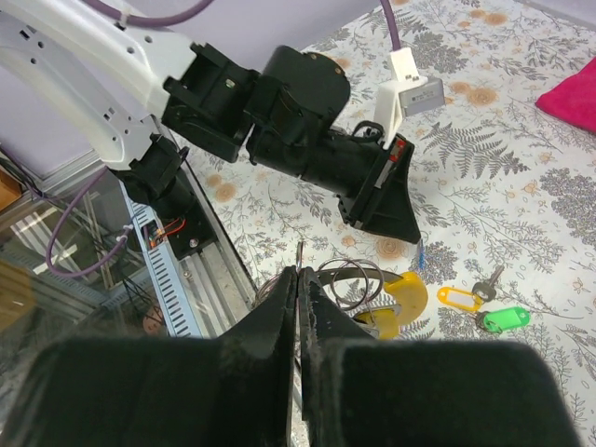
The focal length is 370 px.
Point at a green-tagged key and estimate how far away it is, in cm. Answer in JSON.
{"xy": [509, 318], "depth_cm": 40.1}
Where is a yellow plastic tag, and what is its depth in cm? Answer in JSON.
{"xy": [458, 298], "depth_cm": 42.7}
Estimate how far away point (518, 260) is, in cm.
43.6
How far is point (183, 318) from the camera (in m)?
0.506
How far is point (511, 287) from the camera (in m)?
0.422
